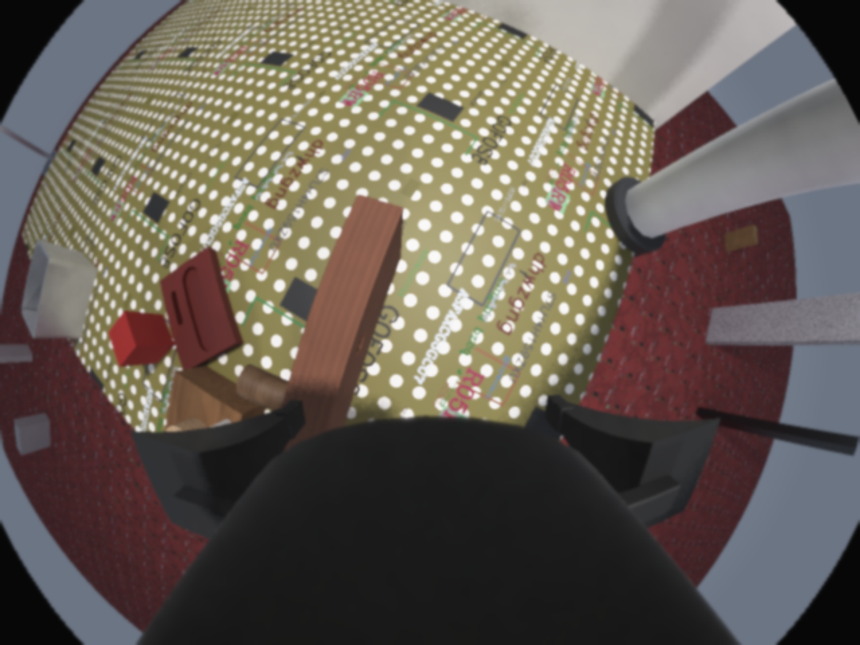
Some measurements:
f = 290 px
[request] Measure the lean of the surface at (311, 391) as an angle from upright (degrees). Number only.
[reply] 90
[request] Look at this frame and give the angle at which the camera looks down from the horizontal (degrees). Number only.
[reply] 83
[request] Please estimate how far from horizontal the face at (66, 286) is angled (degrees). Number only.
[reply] 90
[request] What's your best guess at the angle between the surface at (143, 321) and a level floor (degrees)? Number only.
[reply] 90
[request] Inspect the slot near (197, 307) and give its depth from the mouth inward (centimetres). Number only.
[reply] 0.6
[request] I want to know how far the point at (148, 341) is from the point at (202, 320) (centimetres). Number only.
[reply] 5.8
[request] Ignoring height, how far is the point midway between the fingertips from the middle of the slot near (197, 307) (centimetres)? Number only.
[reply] 19.9
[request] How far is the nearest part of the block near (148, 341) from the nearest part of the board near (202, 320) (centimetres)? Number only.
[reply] 1.2
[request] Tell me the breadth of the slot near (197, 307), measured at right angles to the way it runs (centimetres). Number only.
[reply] 2.2
